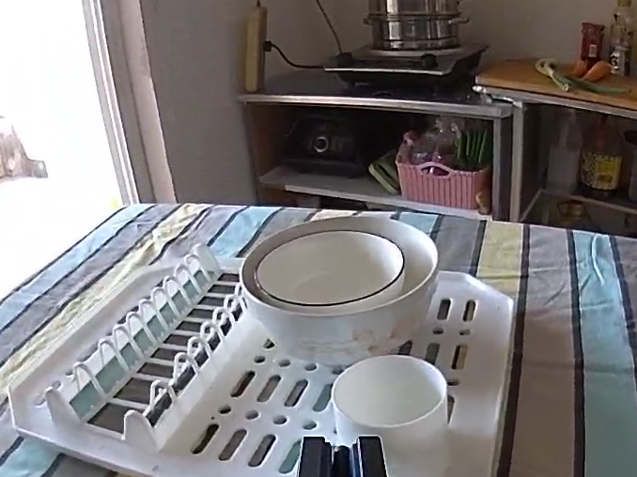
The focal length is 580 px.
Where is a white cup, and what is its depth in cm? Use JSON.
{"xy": [392, 398], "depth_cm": 34.6}
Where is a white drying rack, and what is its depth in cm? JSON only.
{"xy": [173, 390], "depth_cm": 44.9}
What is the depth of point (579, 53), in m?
1.398
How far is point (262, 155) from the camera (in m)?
1.621
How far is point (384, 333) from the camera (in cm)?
40.9
